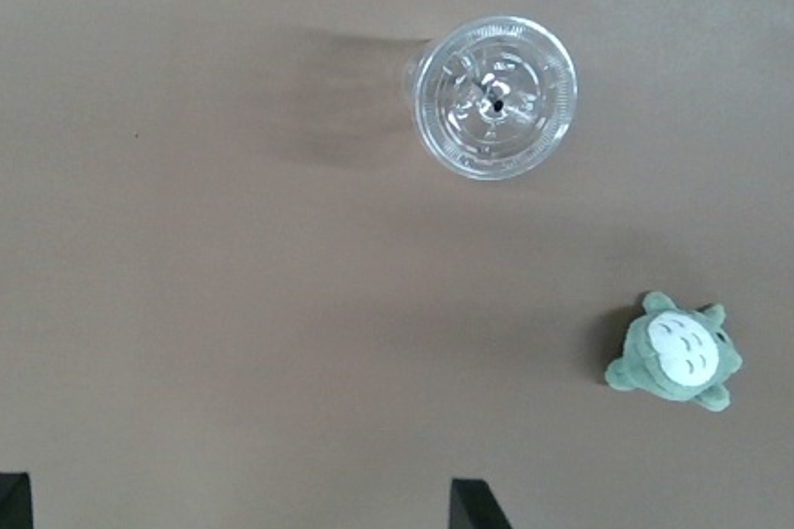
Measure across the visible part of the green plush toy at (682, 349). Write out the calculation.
Real size ≈ 10.3 cm
Edge pixels: (626, 337), (741, 363)
Apparent size = √((741 - 626)² + (363 - 337)²) = 118 px
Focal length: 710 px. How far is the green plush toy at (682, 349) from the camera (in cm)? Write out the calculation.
Depth = focal length · real size / apparent size = 710 · 10.3 / 118 = 62.0 cm
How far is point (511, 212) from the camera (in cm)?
60.1
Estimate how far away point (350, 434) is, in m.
0.657
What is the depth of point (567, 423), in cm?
66.5
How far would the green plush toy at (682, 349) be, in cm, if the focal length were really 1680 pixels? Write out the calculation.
Depth = focal length · real size / apparent size = 1680 · 10.3 / 118 = 146.6 cm
